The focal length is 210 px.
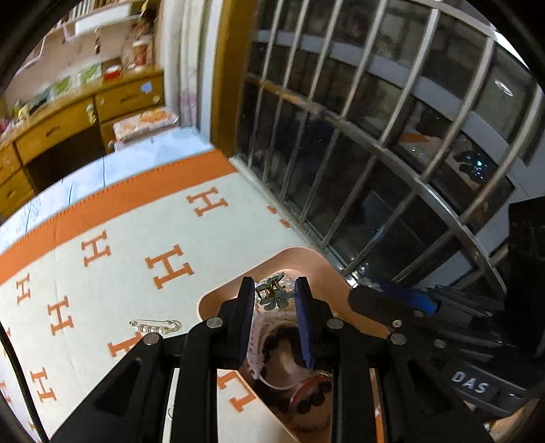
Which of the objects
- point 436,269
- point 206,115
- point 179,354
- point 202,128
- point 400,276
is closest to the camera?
point 179,354

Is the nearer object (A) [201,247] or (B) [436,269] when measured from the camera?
(A) [201,247]

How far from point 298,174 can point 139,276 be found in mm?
561

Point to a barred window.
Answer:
[375, 136]

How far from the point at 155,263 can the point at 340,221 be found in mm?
491

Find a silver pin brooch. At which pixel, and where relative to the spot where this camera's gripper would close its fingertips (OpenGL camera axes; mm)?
(155,325), offset (-116, -60, -41)

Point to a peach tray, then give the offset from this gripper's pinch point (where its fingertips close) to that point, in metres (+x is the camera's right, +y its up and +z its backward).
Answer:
[296,256], offset (0.026, 0.009, -0.084)

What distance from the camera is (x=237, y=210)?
0.280m

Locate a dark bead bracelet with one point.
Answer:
(273, 337)

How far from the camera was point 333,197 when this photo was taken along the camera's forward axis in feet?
1.863

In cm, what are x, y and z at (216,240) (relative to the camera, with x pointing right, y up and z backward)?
(-6.6, -1.1, -24.6)

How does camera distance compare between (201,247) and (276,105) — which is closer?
(201,247)

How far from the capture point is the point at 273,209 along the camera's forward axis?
0.954 feet

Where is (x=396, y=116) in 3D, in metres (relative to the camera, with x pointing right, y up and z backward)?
(0.252, 0.230, -0.319)

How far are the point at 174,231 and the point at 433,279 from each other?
0.541m

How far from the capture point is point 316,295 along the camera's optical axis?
0.229m

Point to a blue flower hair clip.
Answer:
[278, 296]

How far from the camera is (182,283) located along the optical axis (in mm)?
206

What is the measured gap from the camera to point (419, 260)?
396 mm

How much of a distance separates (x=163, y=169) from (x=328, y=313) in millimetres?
333

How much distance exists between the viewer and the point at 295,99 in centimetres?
51.2

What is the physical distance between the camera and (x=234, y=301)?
96 mm
